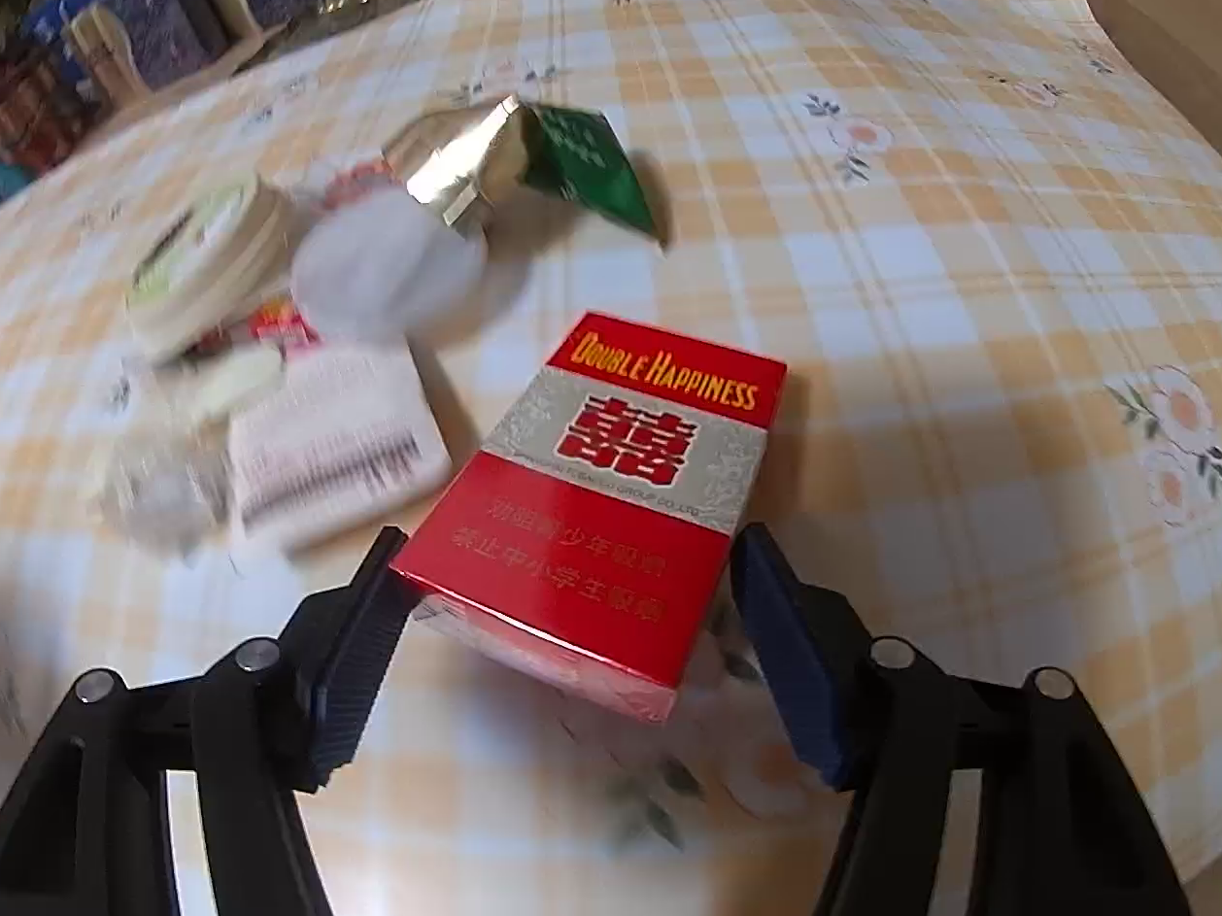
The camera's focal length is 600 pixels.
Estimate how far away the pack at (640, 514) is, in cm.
11.6
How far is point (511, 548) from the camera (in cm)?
10.1
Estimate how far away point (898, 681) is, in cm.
6.3
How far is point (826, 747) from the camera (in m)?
0.062
